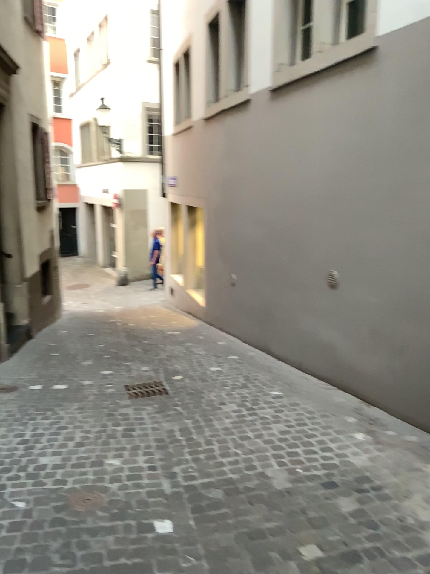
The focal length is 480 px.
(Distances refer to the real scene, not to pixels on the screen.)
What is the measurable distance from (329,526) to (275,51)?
4.45 metres

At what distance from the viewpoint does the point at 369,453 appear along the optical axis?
3.00 metres

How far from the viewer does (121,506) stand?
2.47 m

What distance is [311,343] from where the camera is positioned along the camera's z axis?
15.4 feet

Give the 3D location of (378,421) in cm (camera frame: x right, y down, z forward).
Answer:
(120, 102, 349)

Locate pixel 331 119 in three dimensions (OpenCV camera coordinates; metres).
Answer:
(1.01, -1.39, 4.12)

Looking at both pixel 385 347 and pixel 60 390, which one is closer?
pixel 385 347

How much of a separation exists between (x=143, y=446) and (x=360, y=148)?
2.75 m

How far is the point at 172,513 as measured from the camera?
95.2 inches

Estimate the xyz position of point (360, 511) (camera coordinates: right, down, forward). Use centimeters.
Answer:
(72, 114, 237)

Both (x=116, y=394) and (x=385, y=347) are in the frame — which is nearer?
(x=385, y=347)

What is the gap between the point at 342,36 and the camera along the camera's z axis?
3.93m

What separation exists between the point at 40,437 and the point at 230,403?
150 centimetres

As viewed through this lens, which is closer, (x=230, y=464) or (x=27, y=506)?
(x=27, y=506)

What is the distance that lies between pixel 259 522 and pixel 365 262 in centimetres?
222

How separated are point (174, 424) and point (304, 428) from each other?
3.13ft

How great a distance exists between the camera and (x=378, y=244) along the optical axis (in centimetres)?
364

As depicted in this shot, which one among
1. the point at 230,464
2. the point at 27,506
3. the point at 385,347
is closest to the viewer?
the point at 27,506

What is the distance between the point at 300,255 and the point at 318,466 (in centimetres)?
239

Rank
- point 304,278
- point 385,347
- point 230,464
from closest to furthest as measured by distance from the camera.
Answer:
point 230,464 → point 385,347 → point 304,278

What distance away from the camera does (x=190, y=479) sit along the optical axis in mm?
2750

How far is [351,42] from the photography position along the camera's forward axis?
3.78 metres

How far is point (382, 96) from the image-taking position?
349cm
